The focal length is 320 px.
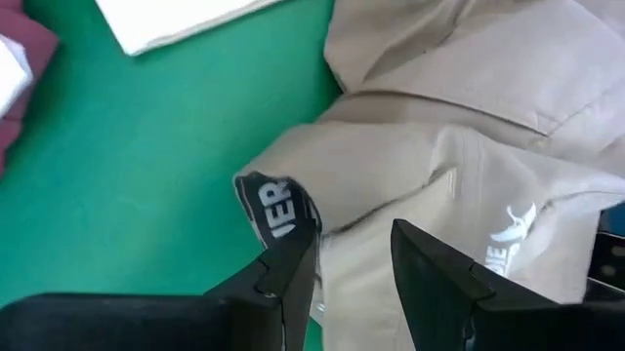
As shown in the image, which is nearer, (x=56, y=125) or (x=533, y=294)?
(x=533, y=294)

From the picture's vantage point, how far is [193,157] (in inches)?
7.98

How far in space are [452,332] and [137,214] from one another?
19.3 cm

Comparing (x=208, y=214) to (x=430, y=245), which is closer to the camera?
(x=430, y=245)

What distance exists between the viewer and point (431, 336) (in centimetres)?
7.4

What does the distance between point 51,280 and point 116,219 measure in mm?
51

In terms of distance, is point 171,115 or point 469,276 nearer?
point 469,276

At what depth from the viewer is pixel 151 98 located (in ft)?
0.638

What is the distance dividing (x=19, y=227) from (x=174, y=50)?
139 millimetres

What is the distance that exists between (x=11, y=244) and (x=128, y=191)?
6.9 cm

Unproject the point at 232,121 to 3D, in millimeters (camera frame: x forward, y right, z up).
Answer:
(207, -54, 38)

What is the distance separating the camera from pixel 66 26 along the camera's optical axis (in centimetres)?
18.0

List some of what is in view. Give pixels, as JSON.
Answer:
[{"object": "tan garment", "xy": [356, 219]}, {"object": "dark printed label", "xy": [278, 211]}]

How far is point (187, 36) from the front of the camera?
7.73 inches

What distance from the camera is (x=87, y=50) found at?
0.184m

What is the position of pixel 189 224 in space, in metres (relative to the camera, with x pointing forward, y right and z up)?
(0.205, -0.081, -0.030)

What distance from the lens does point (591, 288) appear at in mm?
260

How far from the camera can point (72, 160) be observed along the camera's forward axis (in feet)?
0.611
